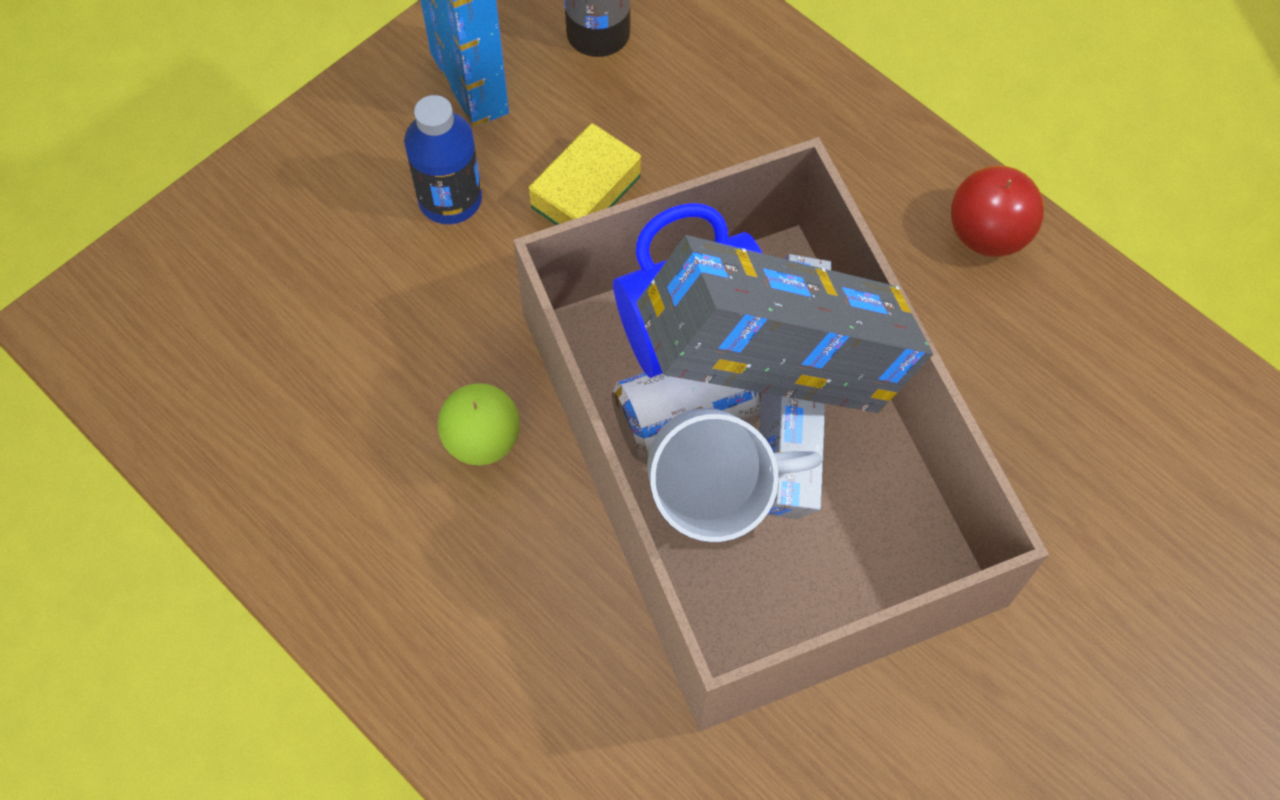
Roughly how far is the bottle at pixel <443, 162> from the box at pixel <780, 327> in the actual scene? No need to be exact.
14 in.
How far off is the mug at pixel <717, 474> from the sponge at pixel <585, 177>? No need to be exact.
12 in.
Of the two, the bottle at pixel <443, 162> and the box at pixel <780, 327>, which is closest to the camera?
The box.
